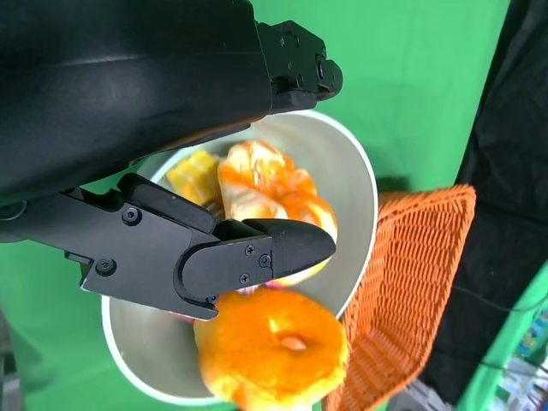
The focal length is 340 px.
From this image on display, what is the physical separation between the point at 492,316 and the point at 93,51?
1067 mm

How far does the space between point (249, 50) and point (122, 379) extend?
1.010 ft

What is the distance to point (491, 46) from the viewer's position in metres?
0.45

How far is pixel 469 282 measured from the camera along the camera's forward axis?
91.6 cm

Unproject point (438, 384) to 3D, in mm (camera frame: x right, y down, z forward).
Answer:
(493, 553, 1029)

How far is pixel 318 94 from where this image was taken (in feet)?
0.53

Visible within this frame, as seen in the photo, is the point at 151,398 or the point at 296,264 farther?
the point at 151,398

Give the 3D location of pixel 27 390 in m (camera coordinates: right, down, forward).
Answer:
(-0.186, 0.135, 0.244)

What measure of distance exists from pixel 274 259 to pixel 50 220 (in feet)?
0.23

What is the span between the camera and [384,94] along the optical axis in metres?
0.35

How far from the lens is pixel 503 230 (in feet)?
2.73

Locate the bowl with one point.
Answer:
[360, 175]

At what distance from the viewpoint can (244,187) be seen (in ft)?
0.68

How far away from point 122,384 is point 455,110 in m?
0.50

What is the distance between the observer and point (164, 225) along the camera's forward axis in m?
0.10

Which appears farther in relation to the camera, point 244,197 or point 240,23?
point 244,197

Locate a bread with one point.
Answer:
(274, 351)

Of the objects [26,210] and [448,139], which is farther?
[448,139]

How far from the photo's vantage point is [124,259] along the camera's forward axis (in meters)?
0.09
